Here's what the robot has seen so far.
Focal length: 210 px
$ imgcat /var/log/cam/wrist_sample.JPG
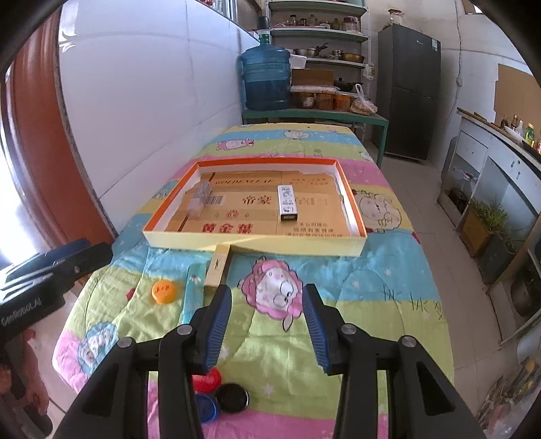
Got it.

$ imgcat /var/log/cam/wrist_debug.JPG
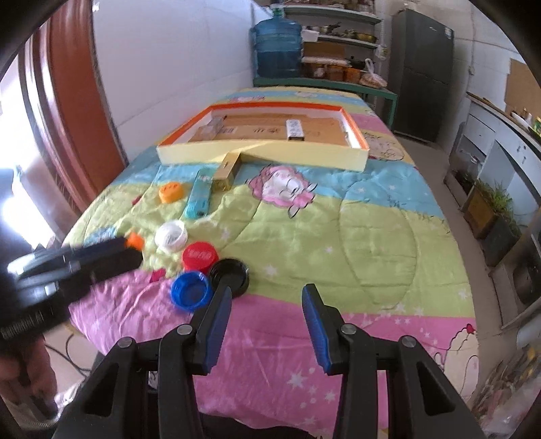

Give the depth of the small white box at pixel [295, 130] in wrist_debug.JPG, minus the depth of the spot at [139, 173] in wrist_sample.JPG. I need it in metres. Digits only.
-0.050
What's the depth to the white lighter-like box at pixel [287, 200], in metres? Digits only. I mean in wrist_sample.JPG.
0.316
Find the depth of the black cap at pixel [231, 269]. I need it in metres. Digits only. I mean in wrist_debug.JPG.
0.150
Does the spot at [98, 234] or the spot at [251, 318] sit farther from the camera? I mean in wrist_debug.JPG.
spot at [98, 234]
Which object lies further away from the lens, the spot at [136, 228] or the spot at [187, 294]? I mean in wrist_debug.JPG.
spot at [136, 228]
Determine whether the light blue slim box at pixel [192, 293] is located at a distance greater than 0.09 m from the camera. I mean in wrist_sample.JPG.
Yes
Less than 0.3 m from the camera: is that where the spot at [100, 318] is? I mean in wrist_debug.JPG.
Yes
